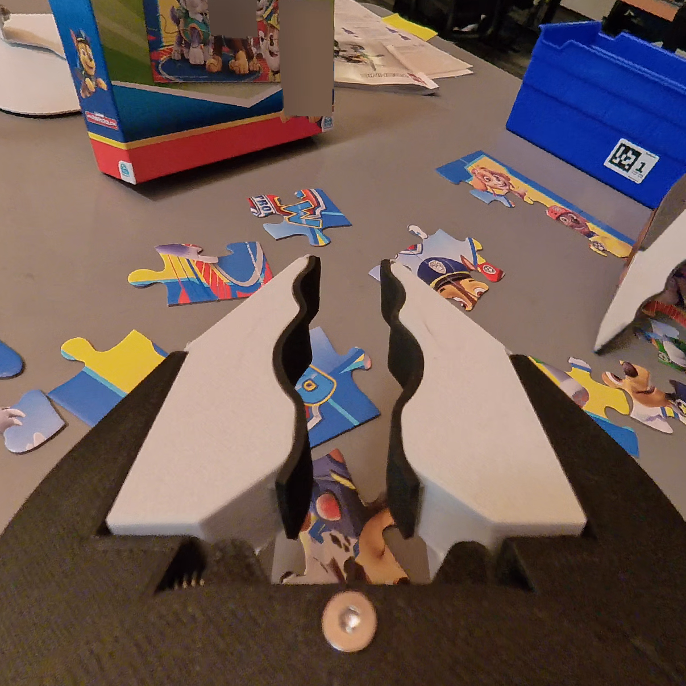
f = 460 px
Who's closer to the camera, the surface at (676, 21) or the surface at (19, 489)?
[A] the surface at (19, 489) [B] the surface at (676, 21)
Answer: A
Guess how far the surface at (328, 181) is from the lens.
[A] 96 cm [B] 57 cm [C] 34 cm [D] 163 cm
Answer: C
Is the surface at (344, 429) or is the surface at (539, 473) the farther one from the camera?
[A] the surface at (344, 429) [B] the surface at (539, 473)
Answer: A
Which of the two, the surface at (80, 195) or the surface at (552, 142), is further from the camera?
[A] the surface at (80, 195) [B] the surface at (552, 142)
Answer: B
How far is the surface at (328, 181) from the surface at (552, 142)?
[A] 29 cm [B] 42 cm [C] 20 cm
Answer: A
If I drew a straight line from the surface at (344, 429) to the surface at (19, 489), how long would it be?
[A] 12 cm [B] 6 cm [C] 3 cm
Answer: A
